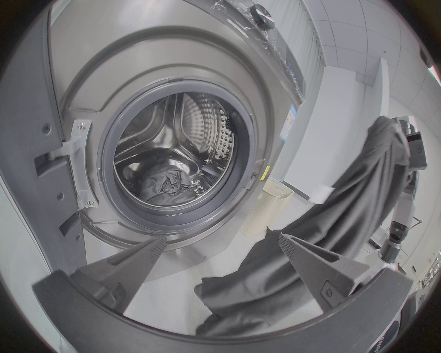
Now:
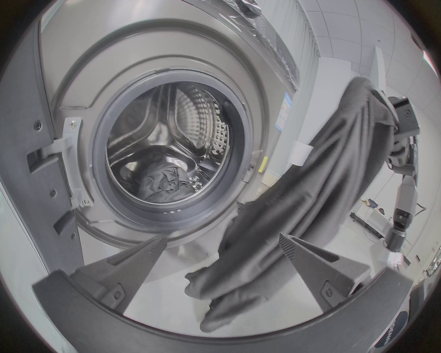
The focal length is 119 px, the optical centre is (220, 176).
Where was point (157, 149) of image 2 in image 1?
[161, 151]
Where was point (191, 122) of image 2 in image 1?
[195, 126]
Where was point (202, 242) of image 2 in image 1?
[200, 245]
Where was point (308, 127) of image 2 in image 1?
[310, 136]
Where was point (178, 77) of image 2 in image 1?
[190, 87]
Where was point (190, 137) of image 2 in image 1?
[194, 141]
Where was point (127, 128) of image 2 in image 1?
[132, 129]
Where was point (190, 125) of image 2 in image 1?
[194, 129]
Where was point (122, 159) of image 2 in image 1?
[126, 159]
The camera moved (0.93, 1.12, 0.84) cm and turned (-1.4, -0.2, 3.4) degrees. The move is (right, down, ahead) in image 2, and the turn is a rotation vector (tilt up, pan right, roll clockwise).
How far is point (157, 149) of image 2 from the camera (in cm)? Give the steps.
In image 1: (161, 151)
Lens distortion: too large to triangulate
Estimated depth ≈ 44.1 cm
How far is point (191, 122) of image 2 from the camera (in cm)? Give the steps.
In image 1: (195, 126)
Lens distortion: small
With the camera's turn undone = (195, 126) rotated by (1.4, 0.2, -3.4) degrees = (192, 124)
Shift in y = 124 - 122 = 2 px, too small to triangulate
Estimated depth ≈ 48.4 cm
